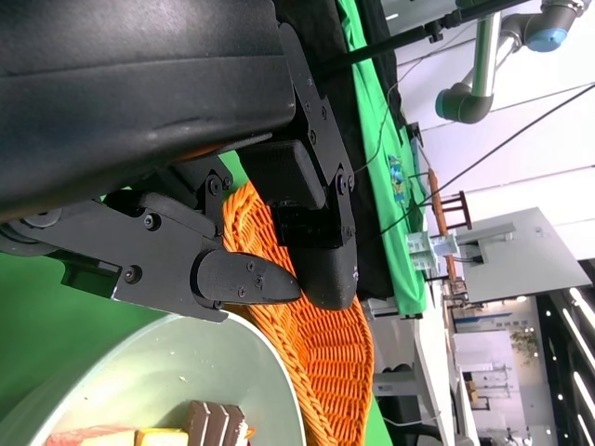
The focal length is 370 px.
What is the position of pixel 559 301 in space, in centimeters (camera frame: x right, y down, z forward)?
(325.3, 99.3, 460.4)

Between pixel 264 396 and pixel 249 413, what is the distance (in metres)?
0.019

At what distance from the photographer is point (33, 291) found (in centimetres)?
20.4

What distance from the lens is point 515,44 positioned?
1350mm

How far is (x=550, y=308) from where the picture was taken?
4.650m

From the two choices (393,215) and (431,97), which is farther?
(431,97)

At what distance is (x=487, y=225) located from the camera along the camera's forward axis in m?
1.428

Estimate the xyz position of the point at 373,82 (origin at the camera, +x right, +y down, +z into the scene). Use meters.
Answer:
(0.162, -0.330, 0.852)

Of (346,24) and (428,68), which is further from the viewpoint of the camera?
(428,68)

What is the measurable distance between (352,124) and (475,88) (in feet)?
2.332

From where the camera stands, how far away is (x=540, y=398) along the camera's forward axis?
4.715 m

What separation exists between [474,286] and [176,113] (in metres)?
1.327

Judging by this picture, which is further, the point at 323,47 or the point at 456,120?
the point at 456,120

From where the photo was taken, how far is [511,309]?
482.6cm

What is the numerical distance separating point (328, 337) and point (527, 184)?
1746 mm

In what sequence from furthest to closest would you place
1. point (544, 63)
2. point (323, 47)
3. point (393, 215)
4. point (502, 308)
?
point (502, 308)
point (544, 63)
point (393, 215)
point (323, 47)

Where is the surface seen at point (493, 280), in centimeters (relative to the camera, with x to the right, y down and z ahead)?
(63.2, 18.9, 121.4)

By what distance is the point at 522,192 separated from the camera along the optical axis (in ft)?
5.958

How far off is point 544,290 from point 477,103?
656 mm

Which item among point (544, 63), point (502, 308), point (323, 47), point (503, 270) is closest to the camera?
point (323, 47)

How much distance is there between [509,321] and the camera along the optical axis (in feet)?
15.912

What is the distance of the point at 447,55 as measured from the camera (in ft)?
5.323

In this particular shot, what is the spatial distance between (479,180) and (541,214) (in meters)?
0.454
